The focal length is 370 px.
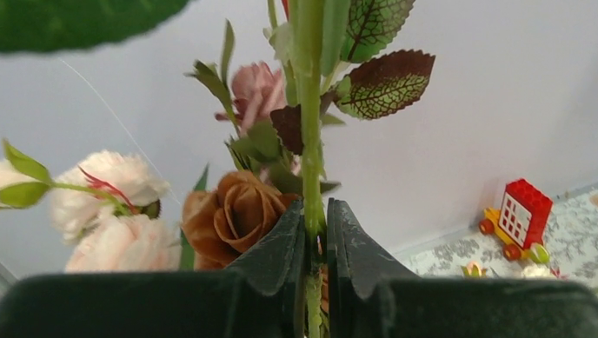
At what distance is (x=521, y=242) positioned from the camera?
566 millimetres

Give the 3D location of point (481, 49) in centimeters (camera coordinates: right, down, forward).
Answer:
(24.0, -15.7, 46.7)

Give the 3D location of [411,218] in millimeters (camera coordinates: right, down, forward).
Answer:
(189, 83, 613)

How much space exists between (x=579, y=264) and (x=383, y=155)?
37.5cm

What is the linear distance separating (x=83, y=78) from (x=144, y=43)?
70 millimetres

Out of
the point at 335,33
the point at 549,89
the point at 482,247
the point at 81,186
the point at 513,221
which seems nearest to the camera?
the point at 335,33

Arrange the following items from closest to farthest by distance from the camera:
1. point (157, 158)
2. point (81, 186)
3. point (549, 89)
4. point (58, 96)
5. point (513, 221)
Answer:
point (81, 186)
point (58, 96)
point (157, 158)
point (549, 89)
point (513, 221)

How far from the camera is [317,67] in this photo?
0.284 feet

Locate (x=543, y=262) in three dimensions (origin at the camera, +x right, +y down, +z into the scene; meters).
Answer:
(0.371, 0.143, 0.538)

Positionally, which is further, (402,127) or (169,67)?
(402,127)

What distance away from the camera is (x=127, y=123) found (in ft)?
1.367

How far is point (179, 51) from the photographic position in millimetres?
388

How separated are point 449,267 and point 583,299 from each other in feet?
2.099

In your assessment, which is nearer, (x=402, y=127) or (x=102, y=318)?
(x=102, y=318)

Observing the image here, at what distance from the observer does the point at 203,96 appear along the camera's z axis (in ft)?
1.371

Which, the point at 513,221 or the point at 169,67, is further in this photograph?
the point at 513,221

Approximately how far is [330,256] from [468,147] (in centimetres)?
53.4

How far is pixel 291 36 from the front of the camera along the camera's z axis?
0.086 meters

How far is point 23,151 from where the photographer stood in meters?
0.406

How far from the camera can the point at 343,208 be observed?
0.129 metres

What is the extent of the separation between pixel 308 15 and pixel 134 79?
1.186 feet

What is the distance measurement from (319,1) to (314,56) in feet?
0.040

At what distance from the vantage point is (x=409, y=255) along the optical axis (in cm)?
64.0
